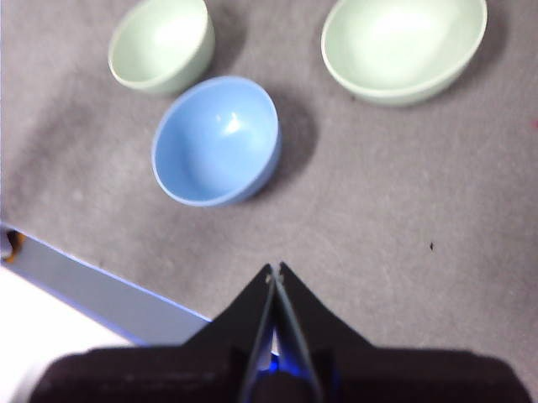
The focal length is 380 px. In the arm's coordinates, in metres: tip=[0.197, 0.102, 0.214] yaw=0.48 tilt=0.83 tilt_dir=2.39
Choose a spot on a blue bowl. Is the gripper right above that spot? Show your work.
Blue bowl: pixel (215, 153)
Where the gripper would land: (357, 324)
Offset right in the picture ≈ -0.144 m
Offset up in the picture ≈ 0.185 m
Picture right, in the arm's axes = (cos(yaw), sin(yaw)) = (cos(0.48), sin(0.48)) = (0.887, 0.462)
Picture up, in the arm's axes = (-sin(yaw), cos(yaw)) = (-0.462, 0.887)
Move = offset right × picture right + offset up × picture up = -0.144 × (0.887, 0.462) + 0.185 × (-0.462, 0.887) = (-0.213, 0.098) m
Goal = tip + move = (0.197, 0.102) + (-0.213, 0.098) = (-0.016, 0.200) m
Length of the move = √((-0.213)² + 0.098²) = 0.234 m
Lined up (within 0.02 m)? 0.234 ≥ 0.02, so no
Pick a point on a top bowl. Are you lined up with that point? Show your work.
Top bowl: pixel (161, 48)
Where the gripper would land: (357, 324)
Offset right in the picture ≈ -0.223 m
Offset up in the picture ≈ 0.344 m
Picture right, in the arm's axes = (cos(yaw), sin(yaw)) = (cos(0.48), sin(0.48)) = (0.887, 0.462)
Picture up, in the arm's axes = (-sin(yaw), cos(yaw)) = (-0.462, 0.887)
Move = offset right × picture right + offset up × picture up = -0.223 × (0.887, 0.462) + 0.344 × (-0.462, 0.887) = (-0.357, 0.202) m
Goal = tip + move = (0.197, 0.102) + (-0.357, 0.202) = (-0.160, 0.304) m
Length of the move = √((-0.357)² + 0.202²) = 0.410 m
Lined up (within 0.02 m)? 0.410 ≥ 0.02, so no
